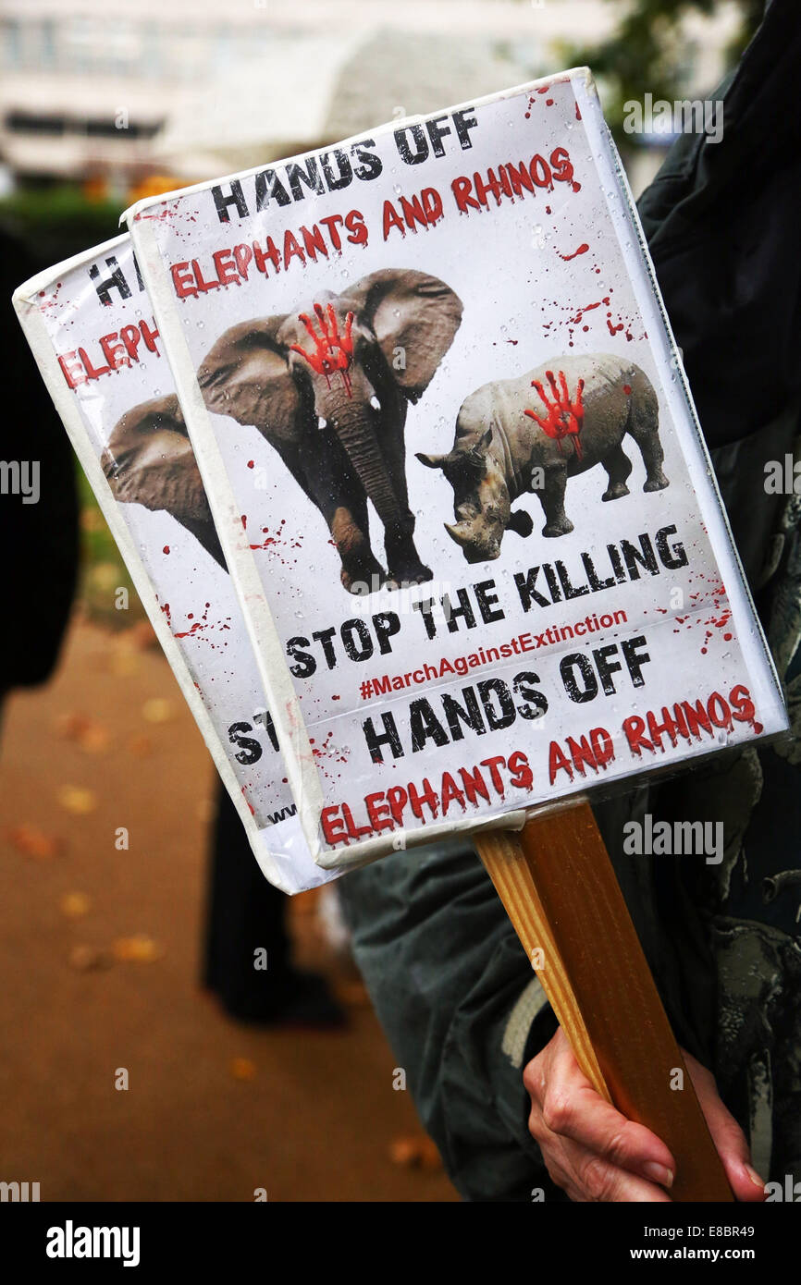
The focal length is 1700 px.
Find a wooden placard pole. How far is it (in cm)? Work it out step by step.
Location: (600, 981)
Edge pixels: (527, 823), (708, 1200)
Span in pixels = √((708 − 527)² + (1200 − 823)²) = 418 px
Physical span ≈ 25.0 cm
Distance = focal length × physical span / span in pixels = 1700 × 25.0 / 418 = 101.7 cm
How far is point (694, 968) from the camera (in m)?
1.123
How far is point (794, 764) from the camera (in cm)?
107.6
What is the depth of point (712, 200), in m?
1.070
